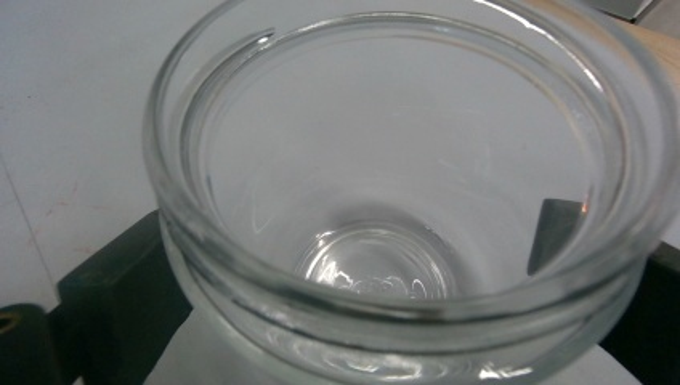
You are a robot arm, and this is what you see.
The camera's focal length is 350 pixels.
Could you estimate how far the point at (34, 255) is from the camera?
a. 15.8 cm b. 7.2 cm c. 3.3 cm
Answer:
a
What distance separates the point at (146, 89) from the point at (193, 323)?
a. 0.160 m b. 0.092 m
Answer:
a
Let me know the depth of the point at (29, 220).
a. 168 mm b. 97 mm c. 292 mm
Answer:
a
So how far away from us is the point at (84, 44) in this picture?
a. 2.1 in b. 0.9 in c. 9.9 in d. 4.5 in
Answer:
c
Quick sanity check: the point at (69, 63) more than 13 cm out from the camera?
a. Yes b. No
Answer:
a
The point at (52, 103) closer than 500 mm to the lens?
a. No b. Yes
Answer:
b
